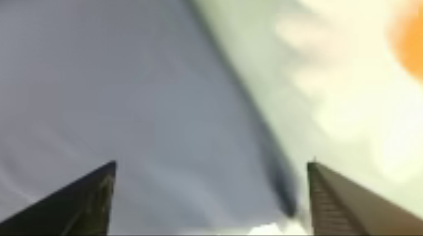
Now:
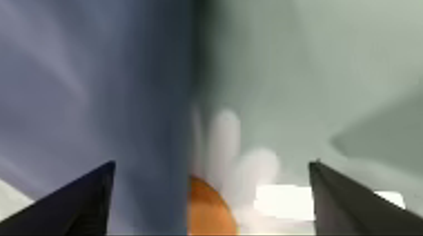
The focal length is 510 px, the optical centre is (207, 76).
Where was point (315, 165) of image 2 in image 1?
on the gripper
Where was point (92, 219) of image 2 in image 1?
on the gripper
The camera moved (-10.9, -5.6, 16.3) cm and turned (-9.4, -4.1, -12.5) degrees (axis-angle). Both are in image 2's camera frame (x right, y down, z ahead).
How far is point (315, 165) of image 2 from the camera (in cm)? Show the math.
Same point in image 1: it moves with the camera, so can't triangulate
Depth ≈ 18.7 cm
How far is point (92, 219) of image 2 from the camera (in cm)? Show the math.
Same point in image 1: it moves with the camera, so can't triangulate
Depth ≈ 16.7 cm
